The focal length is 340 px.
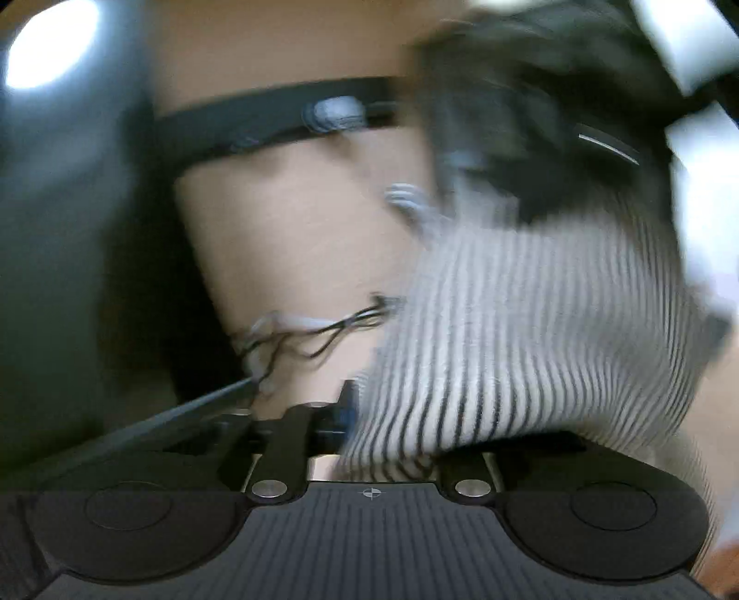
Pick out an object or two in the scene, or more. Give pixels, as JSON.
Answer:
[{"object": "grey-and-white striped garment", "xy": [531, 333]}]

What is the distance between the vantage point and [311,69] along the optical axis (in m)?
0.382

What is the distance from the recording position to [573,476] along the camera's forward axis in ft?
0.197

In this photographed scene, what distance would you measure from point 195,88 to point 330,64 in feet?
0.620

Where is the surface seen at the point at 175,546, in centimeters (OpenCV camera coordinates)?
(-3.2, 3.9, 4.4)

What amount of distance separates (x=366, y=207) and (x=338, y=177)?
6.0cm

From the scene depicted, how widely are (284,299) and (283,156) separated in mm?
203

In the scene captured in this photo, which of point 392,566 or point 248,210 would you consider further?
point 248,210

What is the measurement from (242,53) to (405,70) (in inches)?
9.70

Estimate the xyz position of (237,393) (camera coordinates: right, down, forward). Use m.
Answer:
(-0.100, 0.059, 0.263)

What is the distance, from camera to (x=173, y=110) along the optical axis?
33.6 centimetres

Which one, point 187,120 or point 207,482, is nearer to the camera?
point 207,482

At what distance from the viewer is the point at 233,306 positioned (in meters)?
0.452

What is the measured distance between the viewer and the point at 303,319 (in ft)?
1.654

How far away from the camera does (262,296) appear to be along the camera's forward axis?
0.468m

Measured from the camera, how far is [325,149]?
17.38 inches

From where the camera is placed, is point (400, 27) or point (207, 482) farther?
point (400, 27)

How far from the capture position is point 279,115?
1.286ft
